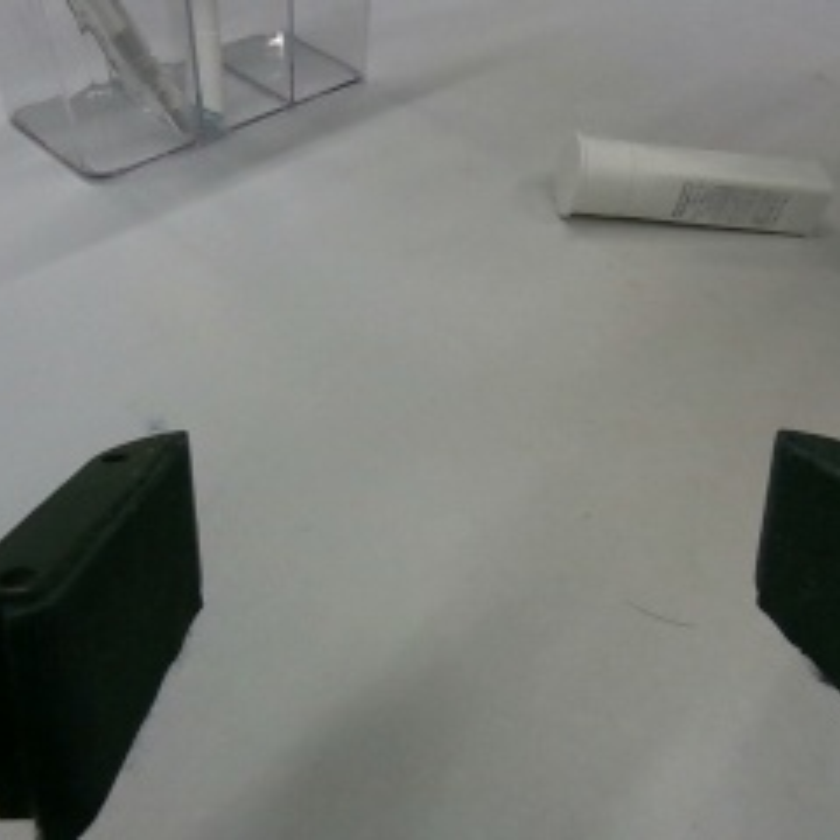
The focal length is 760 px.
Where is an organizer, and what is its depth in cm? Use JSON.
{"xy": [134, 78], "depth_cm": 23.3}
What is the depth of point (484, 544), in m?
0.169
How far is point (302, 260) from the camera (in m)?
0.231
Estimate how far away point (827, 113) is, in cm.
33.7
